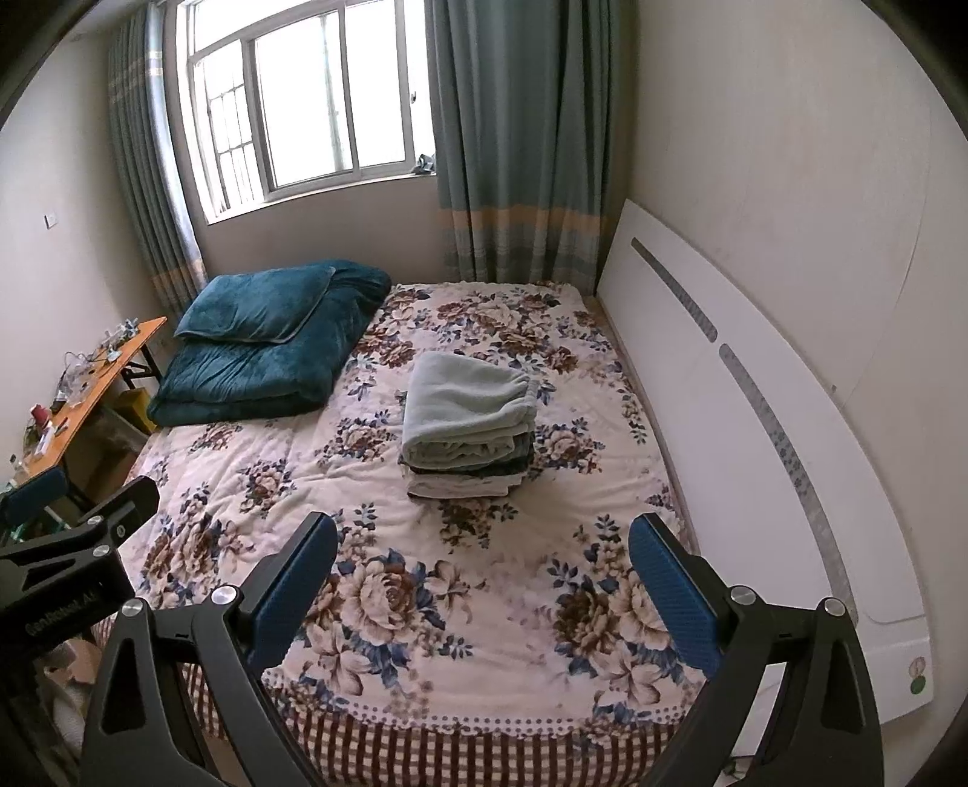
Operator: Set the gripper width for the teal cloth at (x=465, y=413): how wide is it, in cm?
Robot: 25.7 centimeters
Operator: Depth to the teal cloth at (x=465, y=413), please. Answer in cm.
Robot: 72.4 centimeters
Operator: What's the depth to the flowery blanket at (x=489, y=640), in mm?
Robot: 608 millimeters
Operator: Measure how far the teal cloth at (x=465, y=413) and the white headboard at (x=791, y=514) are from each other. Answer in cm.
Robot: 66.5 centimeters
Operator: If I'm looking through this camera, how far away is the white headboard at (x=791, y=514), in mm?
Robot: 475 millimeters
